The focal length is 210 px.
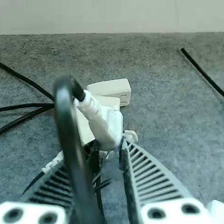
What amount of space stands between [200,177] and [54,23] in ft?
0.998

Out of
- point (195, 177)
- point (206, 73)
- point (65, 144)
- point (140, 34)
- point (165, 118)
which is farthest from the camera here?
point (140, 34)

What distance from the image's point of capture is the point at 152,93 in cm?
27.2

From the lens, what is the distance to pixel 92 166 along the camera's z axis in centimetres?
11.4

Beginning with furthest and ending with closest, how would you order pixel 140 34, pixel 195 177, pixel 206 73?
pixel 140 34, pixel 206 73, pixel 195 177

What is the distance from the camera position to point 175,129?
0.236m

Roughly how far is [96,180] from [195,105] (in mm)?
156

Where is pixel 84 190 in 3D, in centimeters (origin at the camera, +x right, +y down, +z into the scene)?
(-1.0, 2.7, 7.3)

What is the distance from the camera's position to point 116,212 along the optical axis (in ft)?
0.572

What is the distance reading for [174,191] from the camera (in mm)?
87

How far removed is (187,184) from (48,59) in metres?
0.238

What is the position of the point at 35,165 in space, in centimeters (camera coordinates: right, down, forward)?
(-7.1, 4.9, 19.6)

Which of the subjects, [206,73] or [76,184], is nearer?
[76,184]

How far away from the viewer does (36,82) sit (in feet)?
0.877

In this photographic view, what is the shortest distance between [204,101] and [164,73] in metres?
0.068

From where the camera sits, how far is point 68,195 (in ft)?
0.288

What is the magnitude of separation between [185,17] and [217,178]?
0.283 m

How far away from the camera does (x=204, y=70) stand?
0.312 metres

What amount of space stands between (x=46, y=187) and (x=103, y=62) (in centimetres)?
24.0

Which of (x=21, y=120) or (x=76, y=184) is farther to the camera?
(x=21, y=120)

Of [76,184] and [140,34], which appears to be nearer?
[76,184]

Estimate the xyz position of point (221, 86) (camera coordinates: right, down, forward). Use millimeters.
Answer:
(151, -35, 290)

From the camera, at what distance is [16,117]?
0.230m
